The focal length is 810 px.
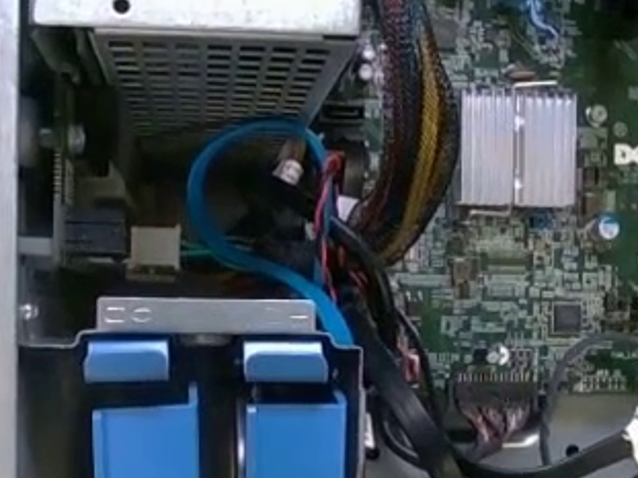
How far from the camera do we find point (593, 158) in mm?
322

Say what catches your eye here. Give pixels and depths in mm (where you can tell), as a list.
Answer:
- disk (144, 458): 157 mm
- green motherboard (626, 148): 323 mm
- blue cable (197, 197)

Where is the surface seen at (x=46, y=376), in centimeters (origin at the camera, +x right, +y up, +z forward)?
(-5.6, -2.8, 16.2)

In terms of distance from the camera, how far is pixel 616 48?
0.326 m

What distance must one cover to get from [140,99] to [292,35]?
55mm

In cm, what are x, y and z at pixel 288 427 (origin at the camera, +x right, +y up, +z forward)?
(-0.6, -3.8, 16.2)

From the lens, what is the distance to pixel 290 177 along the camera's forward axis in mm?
233

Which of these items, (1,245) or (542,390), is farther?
(542,390)

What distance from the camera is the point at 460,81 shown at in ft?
1.037

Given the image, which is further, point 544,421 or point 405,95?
point 544,421

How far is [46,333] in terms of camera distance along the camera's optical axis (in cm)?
16.8

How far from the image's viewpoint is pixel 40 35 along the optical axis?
15.8cm

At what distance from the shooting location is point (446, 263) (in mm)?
310

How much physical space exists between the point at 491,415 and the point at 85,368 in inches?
7.47

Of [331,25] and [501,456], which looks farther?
[501,456]

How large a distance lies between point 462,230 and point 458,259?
11 millimetres

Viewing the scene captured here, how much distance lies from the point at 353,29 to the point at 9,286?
81 millimetres

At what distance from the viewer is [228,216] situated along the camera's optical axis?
0.243 metres
